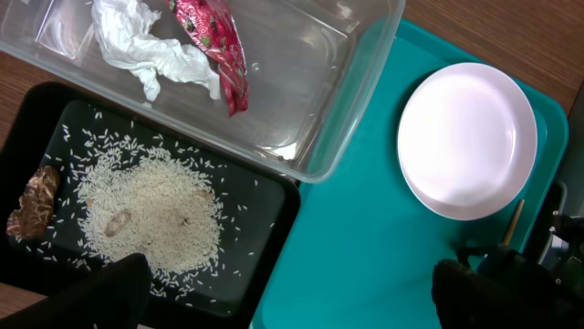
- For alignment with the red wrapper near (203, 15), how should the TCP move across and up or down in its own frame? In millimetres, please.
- 86 millimetres to the left, 77 millimetres up
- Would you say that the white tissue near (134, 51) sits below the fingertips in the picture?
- No
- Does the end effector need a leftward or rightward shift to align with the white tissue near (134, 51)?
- Left
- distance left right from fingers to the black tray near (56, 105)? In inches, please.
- 9.3 inches to the left
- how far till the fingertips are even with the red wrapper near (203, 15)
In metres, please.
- Around 0.245 metres
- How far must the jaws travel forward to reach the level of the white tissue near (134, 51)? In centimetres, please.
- Around 21.1 centimetres
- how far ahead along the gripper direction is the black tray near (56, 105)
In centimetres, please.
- Around 21.6 centimetres
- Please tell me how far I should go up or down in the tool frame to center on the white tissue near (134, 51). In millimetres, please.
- 48 millimetres up
